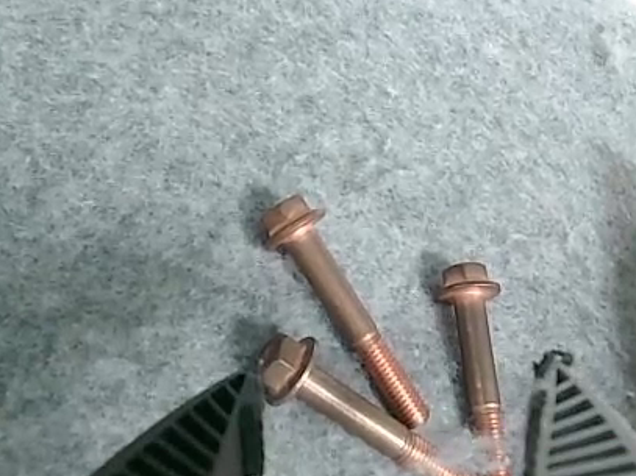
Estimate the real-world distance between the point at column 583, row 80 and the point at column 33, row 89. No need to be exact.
The real-world distance between the point at column 583, row 80 and the point at column 33, row 89 is approximately 277 mm.
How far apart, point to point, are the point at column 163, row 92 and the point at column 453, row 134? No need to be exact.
The Euclidean distance from the point at column 163, row 92 to the point at column 453, row 134 measures 125 mm.
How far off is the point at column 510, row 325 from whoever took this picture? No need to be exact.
The point at column 510, row 325 is at a depth of 258 mm.
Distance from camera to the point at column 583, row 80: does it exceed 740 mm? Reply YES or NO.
NO
